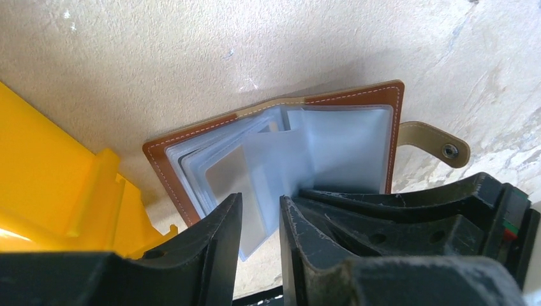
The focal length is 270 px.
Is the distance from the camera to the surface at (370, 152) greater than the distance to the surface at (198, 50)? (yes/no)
Yes.
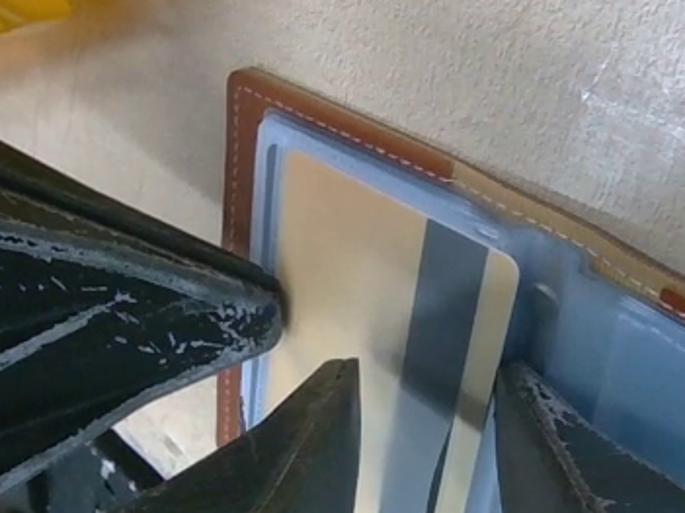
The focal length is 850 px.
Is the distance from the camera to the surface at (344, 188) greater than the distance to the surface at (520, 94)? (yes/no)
Yes.
